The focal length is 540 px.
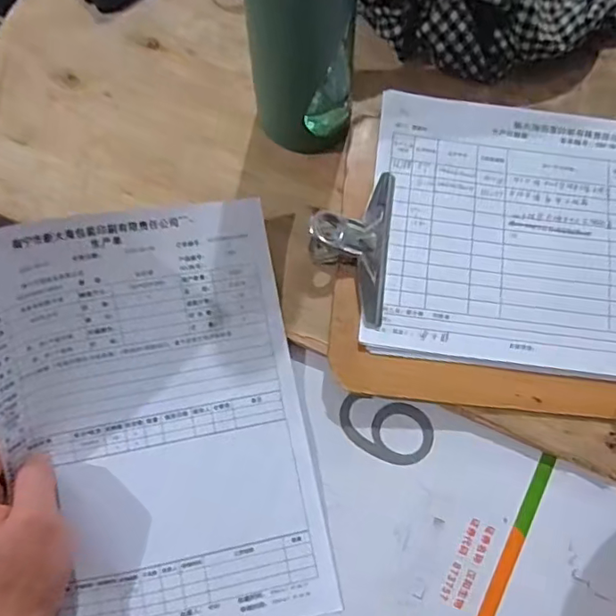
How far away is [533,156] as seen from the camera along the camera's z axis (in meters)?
0.428

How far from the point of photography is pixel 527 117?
0.437 metres

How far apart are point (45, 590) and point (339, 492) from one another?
0.189 m

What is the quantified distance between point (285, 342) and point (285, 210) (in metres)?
0.104

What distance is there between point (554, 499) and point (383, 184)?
26.0cm

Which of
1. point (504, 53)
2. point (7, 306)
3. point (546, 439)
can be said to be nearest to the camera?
point (7, 306)

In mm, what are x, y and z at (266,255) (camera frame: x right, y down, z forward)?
(-29, -37, 399)

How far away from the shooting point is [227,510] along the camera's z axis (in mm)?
358

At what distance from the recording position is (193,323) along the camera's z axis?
1.265 feet

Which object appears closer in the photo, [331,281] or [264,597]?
[264,597]

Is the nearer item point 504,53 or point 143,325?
point 143,325

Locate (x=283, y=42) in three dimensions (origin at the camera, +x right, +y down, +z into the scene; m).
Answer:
(-0.014, -0.160, 0.351)

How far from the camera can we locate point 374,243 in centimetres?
39.6

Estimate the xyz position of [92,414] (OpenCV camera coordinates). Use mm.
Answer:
(-148, 75, 371)

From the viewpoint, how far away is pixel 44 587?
30.3 cm

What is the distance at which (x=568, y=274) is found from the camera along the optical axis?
0.393m

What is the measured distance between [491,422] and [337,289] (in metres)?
0.145

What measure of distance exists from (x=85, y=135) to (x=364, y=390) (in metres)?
0.297

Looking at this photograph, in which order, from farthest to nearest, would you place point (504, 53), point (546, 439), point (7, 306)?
point (504, 53) → point (546, 439) → point (7, 306)

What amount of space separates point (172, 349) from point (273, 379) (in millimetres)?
74

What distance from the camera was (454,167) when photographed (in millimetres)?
423

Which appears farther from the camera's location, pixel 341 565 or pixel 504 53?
pixel 504 53

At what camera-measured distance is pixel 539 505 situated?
0.358 metres
